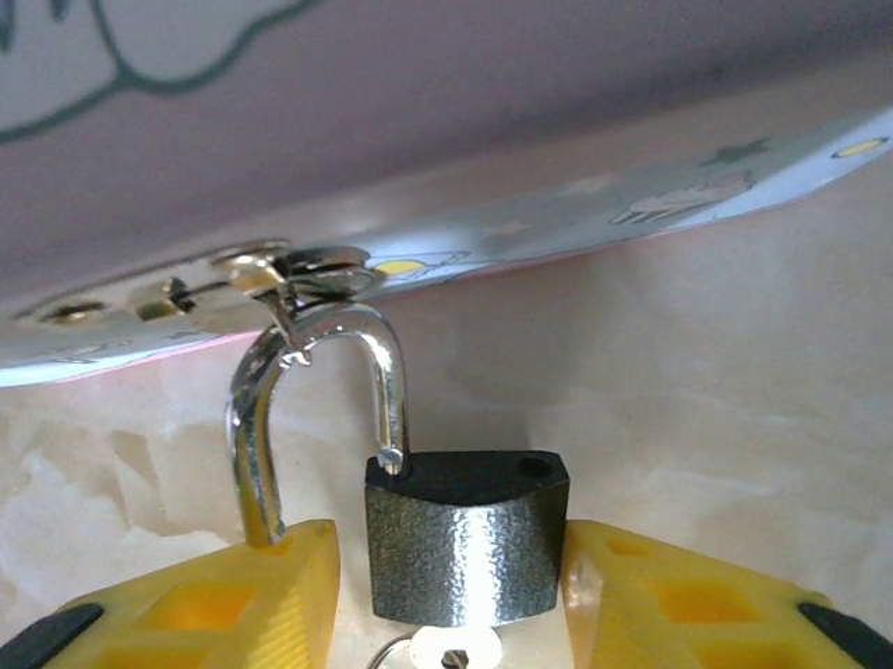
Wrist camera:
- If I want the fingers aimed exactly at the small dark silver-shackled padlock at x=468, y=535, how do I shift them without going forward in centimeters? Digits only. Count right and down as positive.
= (0.3, -1.0)
